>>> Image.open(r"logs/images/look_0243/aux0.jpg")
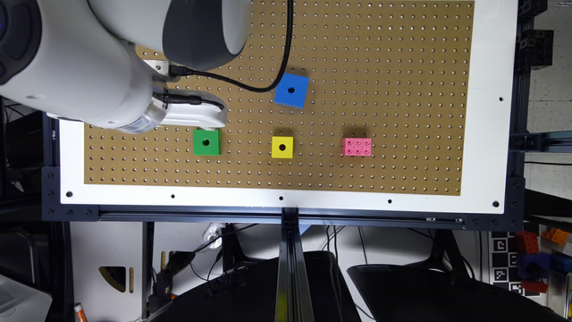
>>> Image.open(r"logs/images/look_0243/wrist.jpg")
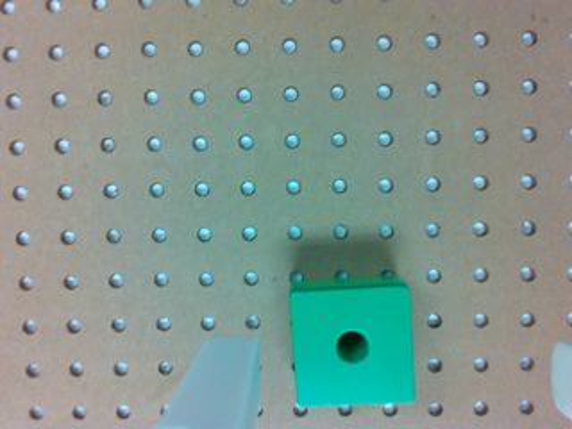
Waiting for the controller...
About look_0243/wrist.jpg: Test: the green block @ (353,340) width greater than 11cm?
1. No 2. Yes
1.
